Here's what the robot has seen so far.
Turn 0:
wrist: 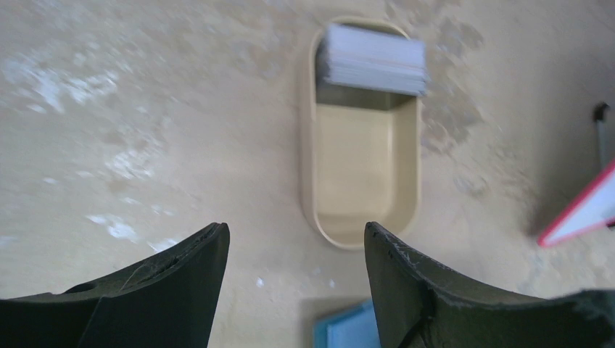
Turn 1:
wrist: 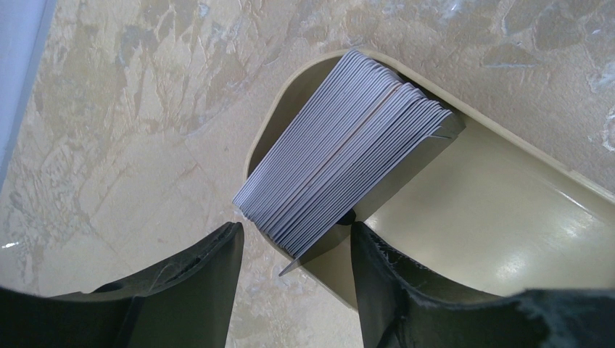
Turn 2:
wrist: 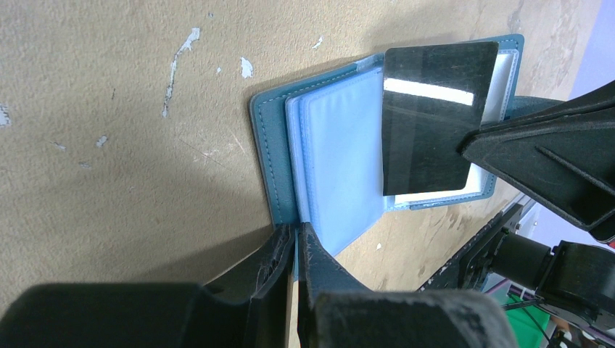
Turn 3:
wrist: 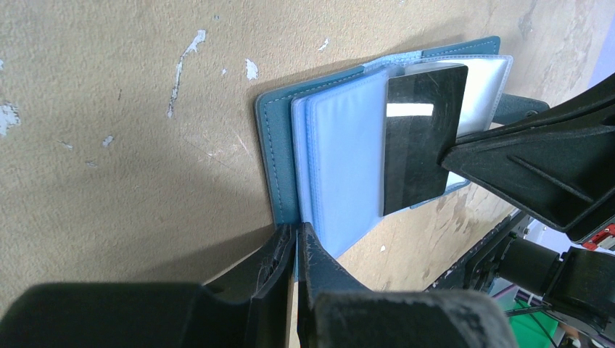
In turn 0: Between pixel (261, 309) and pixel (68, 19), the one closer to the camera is pixel (68, 19).
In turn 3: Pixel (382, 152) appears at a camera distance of 0.17 meters.
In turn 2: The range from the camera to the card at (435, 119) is 0.17 meters.
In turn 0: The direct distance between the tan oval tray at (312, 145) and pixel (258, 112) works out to 0.06 meters.
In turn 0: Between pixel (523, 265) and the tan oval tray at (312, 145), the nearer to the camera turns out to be the tan oval tray at (312, 145).
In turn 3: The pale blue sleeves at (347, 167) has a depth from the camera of 0.15 meters.
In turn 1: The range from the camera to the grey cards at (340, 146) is 0.11 meters.
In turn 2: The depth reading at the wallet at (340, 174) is 0.15 meters.
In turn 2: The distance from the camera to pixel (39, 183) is 0.08 meters.
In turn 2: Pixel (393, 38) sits 0.17 meters from the camera.
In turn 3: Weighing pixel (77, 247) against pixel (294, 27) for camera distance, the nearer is pixel (77, 247).
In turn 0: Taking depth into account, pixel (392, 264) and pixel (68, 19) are 0.28 meters apart.
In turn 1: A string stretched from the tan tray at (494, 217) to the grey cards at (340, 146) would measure 0.09 meters.
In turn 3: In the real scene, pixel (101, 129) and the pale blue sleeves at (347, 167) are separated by 0.10 meters, point to point.
